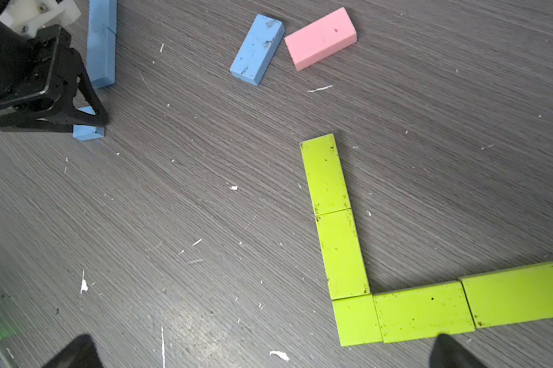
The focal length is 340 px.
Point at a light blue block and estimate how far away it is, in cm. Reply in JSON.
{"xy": [264, 36], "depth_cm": 32.9}
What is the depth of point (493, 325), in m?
0.22
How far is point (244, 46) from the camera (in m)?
0.33
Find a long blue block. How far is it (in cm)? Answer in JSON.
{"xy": [102, 19], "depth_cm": 40.1}
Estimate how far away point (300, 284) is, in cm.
28.0
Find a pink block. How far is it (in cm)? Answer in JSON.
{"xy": [328, 34], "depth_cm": 30.8}
